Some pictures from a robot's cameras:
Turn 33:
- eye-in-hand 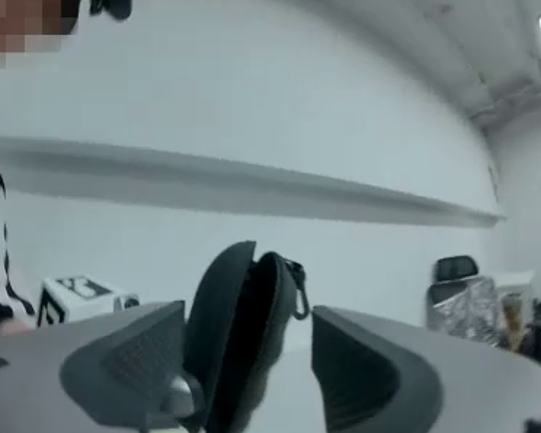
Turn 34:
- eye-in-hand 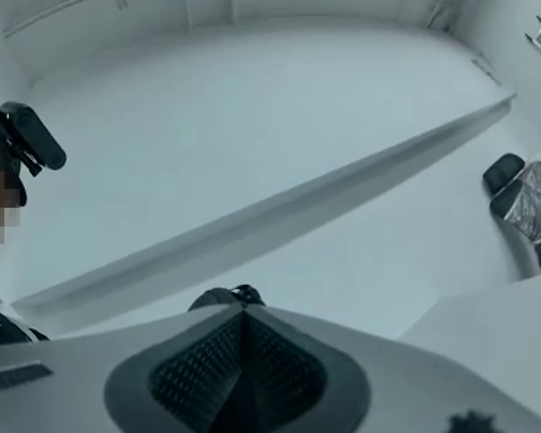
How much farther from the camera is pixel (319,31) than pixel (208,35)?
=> 232 millimeters
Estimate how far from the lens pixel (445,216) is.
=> 1071 millimeters
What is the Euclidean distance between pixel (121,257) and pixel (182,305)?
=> 280 millimeters
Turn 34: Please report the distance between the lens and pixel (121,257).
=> 638 millimeters
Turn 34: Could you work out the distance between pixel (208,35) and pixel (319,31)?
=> 959 millimeters
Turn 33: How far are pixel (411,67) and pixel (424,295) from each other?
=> 2172 millimeters
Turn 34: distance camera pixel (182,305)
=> 747 millimeters
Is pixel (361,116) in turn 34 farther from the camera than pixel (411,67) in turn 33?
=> no
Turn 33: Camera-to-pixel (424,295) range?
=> 1375 millimeters
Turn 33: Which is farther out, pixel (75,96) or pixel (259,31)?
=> pixel (259,31)
